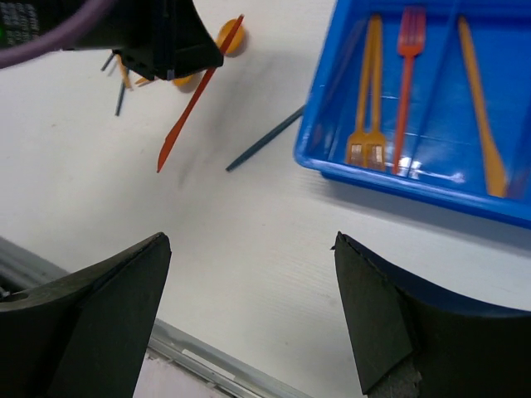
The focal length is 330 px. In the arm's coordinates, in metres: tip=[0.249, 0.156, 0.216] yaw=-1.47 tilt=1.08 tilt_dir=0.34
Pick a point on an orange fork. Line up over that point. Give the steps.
Orange fork: at (411, 39)
Going straight down, the gripper lands at: (339, 246)
Error right in the image ≈ 0.080 m
Error up in the image ≈ 0.204 m
Image right, in the arm's axes = (cos(yaw), sin(yaw)) = (cos(-1.47), sin(-1.47)) = (0.101, -0.995)
Image up, in the arm's axes = (-sin(yaw), cos(yaw)) = (0.995, 0.101)
Move = error right × image right + error up × image up = 0.080 × (0.101, -0.995) + 0.204 × (0.995, 0.101) = (0.211, -0.059) m
Goal = tip + move = (0.249, 0.156) + (0.211, -0.059) = (0.460, 0.097) m
Length of the move = √(0.211² + (-0.059)²) = 0.219 m
Already lined up (within 0.02 m)? 0.219 ≥ 0.02, so no
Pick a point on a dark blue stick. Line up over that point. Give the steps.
Dark blue stick: at (284, 124)
Going straight down, the gripper lands at: (339, 246)
Error right in the image ≈ -0.056 m
Error up in the image ≈ 0.137 m
Image right, in the arm's axes = (cos(yaw), sin(yaw)) = (cos(-1.47), sin(-1.47)) = (0.101, -0.995)
Image up, in the arm's axes = (-sin(yaw), cos(yaw)) = (0.995, 0.101)
Move = error right × image right + error up × image up = -0.056 × (0.101, -0.995) + 0.137 × (0.995, 0.101) = (0.131, 0.070) m
Goal = tip + move = (0.249, 0.156) + (0.131, 0.070) = (0.380, 0.226) m
Length of the move = √(0.131² + 0.070²) = 0.149 m
Already lined up (within 0.02 m)? 0.149 ≥ 0.02, so no
